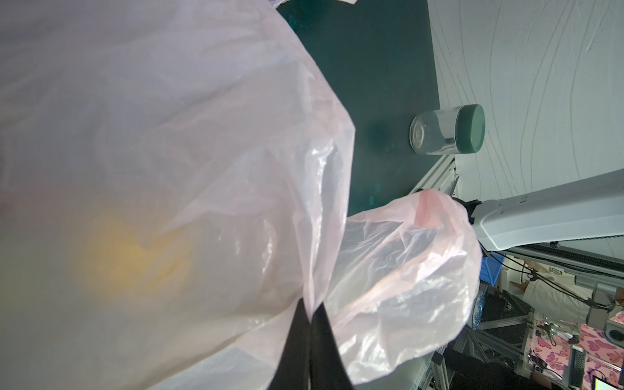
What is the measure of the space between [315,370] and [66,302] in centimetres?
21.5

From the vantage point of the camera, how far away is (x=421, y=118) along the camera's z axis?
448 millimetres

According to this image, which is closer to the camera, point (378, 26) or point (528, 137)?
point (378, 26)

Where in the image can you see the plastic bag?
(169, 135)

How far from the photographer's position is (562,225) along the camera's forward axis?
0.853ft

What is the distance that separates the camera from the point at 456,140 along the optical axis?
0.390 m

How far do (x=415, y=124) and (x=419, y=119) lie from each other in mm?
12

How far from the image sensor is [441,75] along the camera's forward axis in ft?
1.781

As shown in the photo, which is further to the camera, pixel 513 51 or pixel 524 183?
pixel 524 183

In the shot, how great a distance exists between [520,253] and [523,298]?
41.18 inches

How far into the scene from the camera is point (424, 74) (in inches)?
19.03

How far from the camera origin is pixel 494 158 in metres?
0.556

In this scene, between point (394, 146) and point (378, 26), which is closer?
point (378, 26)

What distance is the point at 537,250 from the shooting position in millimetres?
369

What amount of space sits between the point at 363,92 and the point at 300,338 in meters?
0.359

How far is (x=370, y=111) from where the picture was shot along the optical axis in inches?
14.83

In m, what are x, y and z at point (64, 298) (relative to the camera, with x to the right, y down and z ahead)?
(-0.186, 0.077, 0.166)

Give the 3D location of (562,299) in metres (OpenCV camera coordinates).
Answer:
(1.092, 0.441, 0.939)
